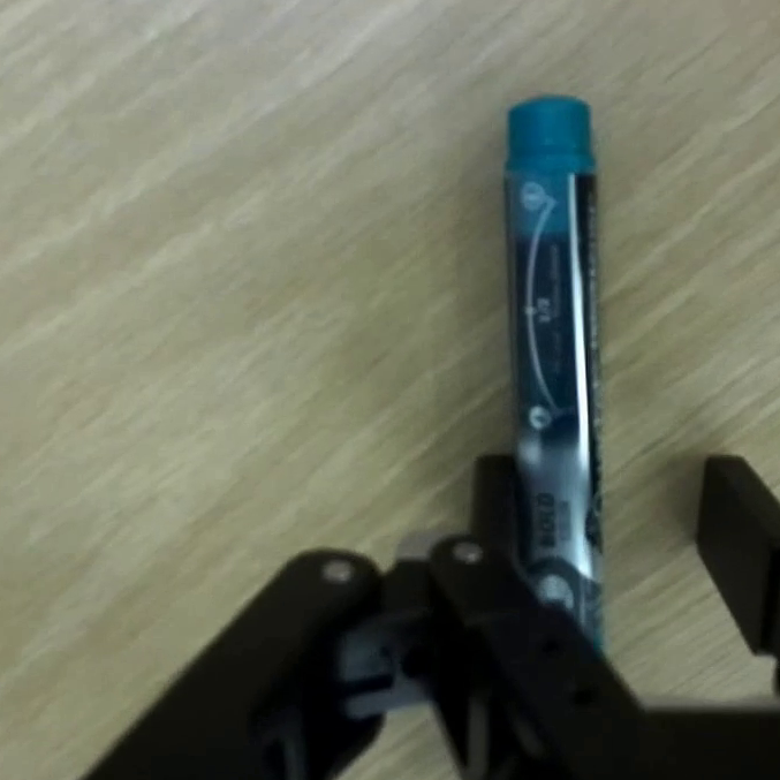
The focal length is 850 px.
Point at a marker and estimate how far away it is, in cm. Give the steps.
Location: (551, 153)
Endpoints: (512, 372), (596, 370)
Apparent size = √((596 − 512)² + (372 − 370)²) = 84 px
True size ≈ 1.4 cm
Depth = focal length × true size ÷ apparent size = 850 × 1.4 ÷ 84 = 14.2 cm
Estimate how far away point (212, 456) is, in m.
0.157
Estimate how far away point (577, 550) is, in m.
0.144
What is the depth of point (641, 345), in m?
0.155
